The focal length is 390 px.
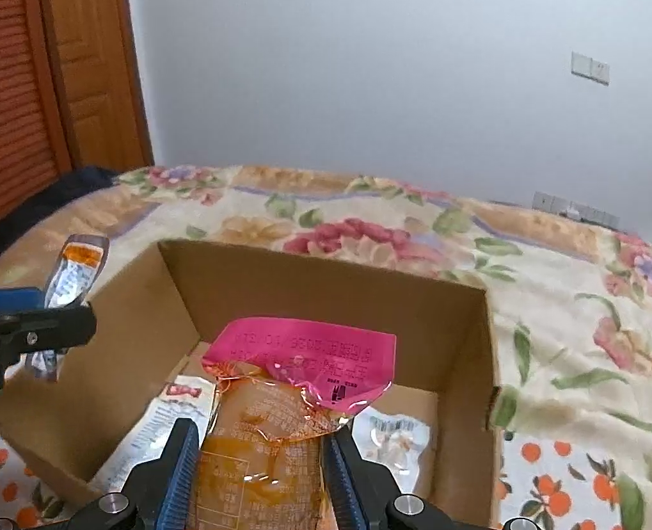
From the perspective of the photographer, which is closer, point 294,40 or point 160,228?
point 160,228

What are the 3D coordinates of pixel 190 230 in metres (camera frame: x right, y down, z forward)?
(-0.252, -0.071, 0.716)

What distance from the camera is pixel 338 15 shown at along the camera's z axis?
135.3 cm

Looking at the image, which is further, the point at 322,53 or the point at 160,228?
the point at 322,53

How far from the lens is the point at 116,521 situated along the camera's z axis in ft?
0.19

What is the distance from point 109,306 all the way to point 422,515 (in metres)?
0.30

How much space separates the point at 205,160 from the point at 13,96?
4.089 ft

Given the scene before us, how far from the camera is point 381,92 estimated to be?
1.49 metres

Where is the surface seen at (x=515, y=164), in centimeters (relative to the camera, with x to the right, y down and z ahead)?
(79.2, -43.7, 147.0)

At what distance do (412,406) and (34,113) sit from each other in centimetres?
93.3

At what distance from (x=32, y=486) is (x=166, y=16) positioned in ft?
6.22

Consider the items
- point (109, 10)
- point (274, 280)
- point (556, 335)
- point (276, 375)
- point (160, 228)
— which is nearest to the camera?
point (276, 375)

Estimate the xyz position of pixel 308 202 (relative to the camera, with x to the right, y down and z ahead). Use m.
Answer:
(-0.035, -0.130, 0.816)

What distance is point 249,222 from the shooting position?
0.75 m

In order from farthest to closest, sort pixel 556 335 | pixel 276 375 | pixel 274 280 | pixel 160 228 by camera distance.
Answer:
pixel 160 228 > pixel 556 335 > pixel 274 280 > pixel 276 375

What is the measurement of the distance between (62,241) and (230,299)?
17.06 inches

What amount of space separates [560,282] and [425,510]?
66.0 centimetres

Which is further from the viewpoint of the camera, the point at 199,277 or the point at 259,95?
the point at 259,95

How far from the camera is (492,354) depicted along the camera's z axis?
23.9 cm

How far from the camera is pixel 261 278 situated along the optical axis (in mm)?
355

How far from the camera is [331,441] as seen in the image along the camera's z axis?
0.312ft

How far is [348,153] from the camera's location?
1.65 m

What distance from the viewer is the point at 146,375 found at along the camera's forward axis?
33.3cm
